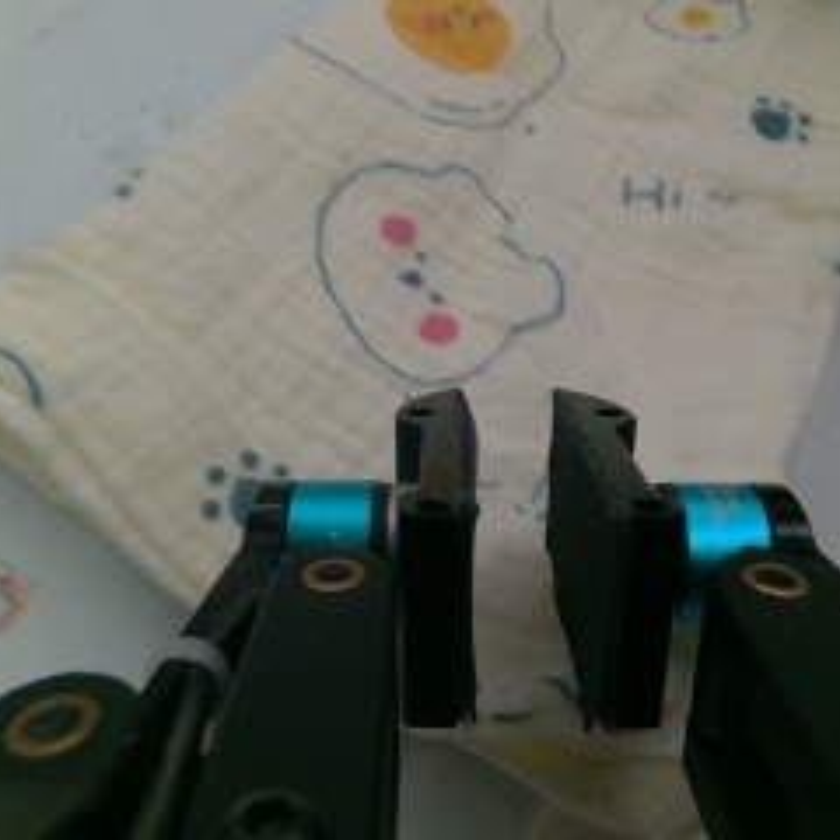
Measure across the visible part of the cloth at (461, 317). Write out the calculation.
True span ≈ 14.4 cm
Endpoints: (105, 206), (796, 423)
Span in pixels = sqrt((796 - 105)^2 + (423 - 206)^2) = 724 px
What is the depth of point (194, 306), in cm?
14.6
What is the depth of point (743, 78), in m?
0.204
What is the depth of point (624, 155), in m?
0.185
